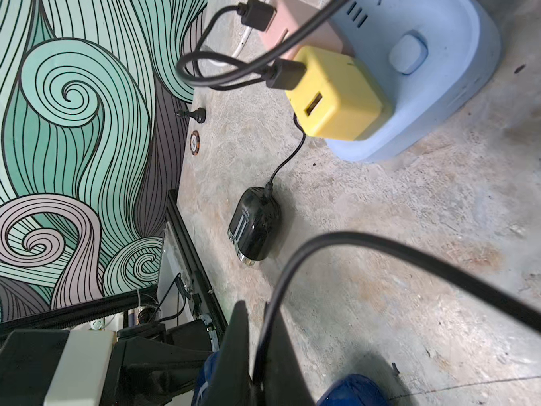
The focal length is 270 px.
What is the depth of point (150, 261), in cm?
65.0
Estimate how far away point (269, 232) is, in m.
0.254
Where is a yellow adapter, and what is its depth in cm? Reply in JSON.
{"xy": [342, 107], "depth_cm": 12.2}
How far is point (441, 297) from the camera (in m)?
0.145
